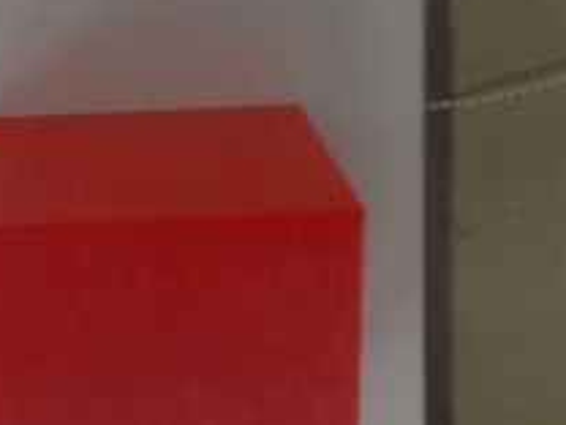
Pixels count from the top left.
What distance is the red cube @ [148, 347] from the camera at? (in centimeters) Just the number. 14.4
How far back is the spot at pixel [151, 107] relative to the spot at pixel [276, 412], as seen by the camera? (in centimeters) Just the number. 3.3
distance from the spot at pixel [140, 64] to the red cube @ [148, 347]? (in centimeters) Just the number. 5.3
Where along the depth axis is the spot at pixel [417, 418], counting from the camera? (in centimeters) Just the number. 20.5
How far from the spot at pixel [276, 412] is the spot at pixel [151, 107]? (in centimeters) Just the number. 5.5
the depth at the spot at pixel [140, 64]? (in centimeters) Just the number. 18.1
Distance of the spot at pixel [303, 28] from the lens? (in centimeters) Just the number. 18.3
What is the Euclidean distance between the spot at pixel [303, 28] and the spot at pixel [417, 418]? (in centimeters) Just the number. 6.7
